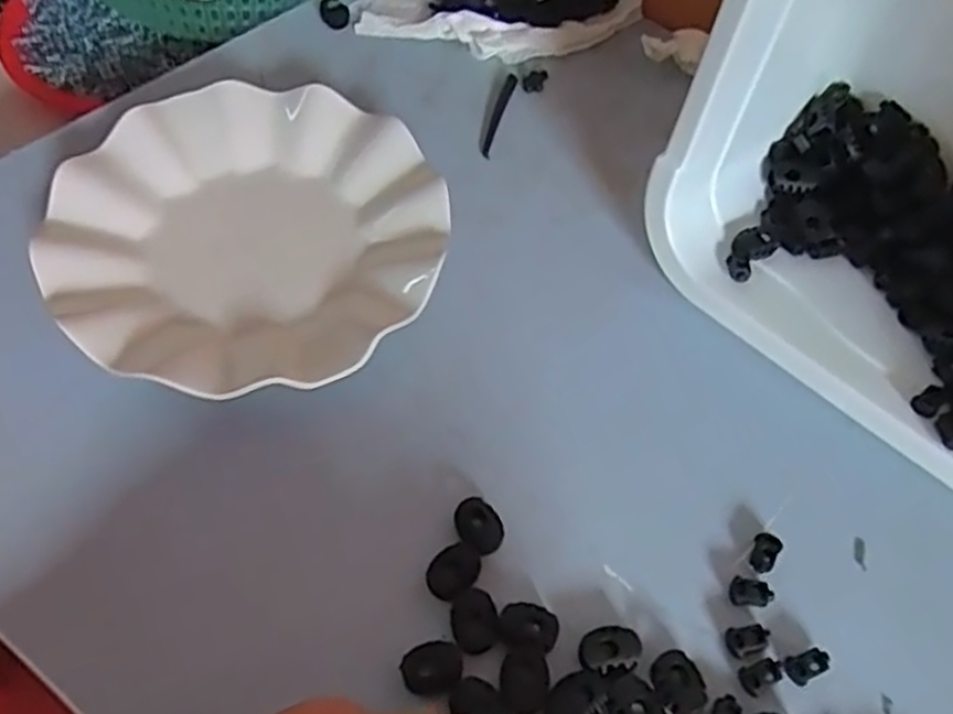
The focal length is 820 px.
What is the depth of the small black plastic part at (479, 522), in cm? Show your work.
Edges: (456, 507), (501, 543)
True span ≈ 2.3 cm
Span in pixels = √((501 - 456)² + (543 - 507)²) = 58 px
Depth = focal length × true span / span in pixels = 820 × 2.3 / 58 = 32.5 cm
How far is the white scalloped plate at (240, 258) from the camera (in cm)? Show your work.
Edges: (31, 240), (448, 240)
True span ≈ 19.8 cm
Span in pixels = 448 - 31 = 417 px
Depth = focal length × true span / span in pixels = 820 × 19.8 / 417 = 38.9 cm
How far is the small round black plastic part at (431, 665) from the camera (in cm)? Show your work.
Edges: (399, 668), (463, 668)
True span ≈ 2.3 cm
Span in pixels = 463 - 399 = 64 px
Depth = focal length × true span / span in pixels = 820 × 2.3 / 64 = 29.5 cm
